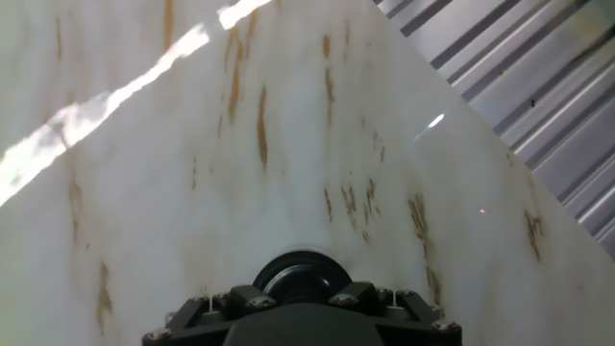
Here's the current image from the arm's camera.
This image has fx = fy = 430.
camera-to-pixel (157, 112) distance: 37.2 centimetres
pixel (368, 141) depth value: 37.3 centimetres
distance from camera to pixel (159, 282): 35.4 centimetres
